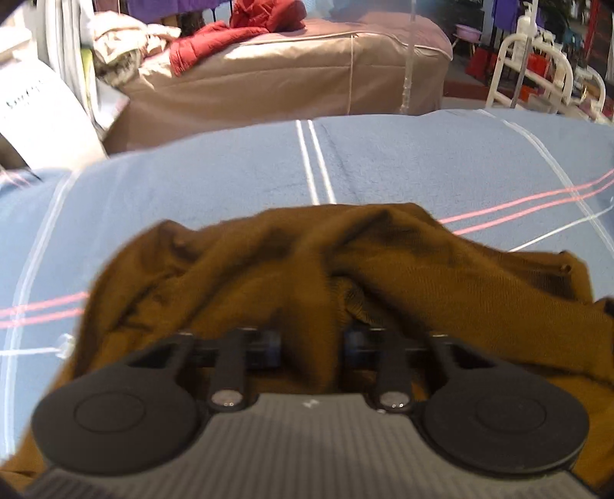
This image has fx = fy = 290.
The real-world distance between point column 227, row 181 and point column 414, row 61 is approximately 81.6 cm.
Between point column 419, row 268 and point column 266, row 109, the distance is 74.3 cm.
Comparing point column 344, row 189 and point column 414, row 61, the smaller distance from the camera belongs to point column 344, row 189.
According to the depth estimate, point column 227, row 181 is 19.8 cm from the camera.
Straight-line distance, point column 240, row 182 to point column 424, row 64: 85.2 cm.
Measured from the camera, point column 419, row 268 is 13.8 cm away.
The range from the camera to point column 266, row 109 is 73.5 cm.
